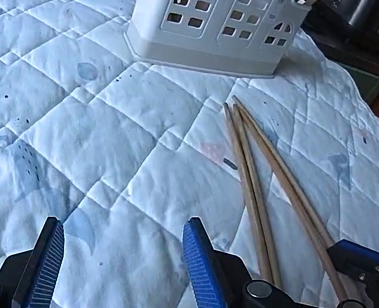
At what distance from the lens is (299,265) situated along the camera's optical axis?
22.1 centimetres

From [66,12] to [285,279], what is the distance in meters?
0.343

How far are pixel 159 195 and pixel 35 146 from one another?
89 mm

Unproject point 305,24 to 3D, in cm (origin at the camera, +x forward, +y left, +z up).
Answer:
(81.8, -33.0, 34.6)

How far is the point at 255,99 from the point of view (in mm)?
352

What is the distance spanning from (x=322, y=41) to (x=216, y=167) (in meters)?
0.683

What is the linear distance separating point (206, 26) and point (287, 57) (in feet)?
0.741

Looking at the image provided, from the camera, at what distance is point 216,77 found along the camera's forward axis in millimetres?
348

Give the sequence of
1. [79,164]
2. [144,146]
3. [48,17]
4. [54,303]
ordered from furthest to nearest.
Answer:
[48,17] → [144,146] → [79,164] → [54,303]

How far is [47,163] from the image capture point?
7.67 inches

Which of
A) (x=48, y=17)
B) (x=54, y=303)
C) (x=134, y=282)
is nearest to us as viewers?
(x=54, y=303)

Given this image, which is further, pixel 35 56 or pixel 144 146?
pixel 35 56

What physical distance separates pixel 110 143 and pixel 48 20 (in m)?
0.186

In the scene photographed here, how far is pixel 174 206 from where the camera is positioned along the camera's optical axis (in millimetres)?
212

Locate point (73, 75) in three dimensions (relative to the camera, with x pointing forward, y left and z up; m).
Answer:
(0.263, 0.097, 0.068)

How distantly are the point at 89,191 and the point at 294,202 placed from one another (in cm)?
16.2

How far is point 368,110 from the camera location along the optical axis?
0.499 m

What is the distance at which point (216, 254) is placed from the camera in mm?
101

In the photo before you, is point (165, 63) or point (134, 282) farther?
point (165, 63)

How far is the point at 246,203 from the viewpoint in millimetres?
240

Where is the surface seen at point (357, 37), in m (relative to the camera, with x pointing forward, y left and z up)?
(0.904, -0.552, 0.354)

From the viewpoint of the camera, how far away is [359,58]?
863 mm

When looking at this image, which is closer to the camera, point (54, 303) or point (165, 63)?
point (54, 303)
